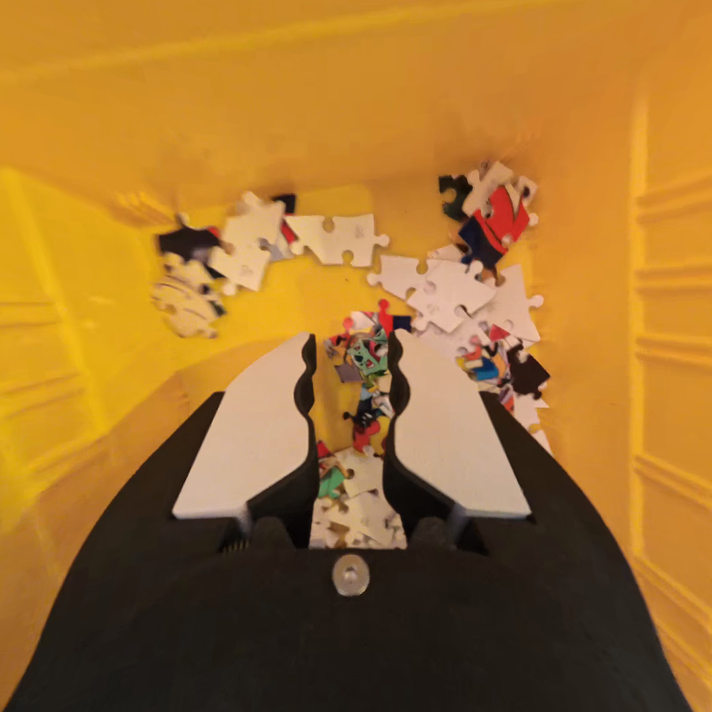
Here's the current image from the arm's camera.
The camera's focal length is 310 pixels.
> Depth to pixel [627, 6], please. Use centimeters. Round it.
8
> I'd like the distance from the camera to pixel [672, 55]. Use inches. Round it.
3
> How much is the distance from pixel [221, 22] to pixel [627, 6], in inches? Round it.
4
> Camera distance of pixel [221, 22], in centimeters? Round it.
7
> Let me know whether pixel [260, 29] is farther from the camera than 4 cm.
yes
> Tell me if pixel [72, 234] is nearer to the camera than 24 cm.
yes
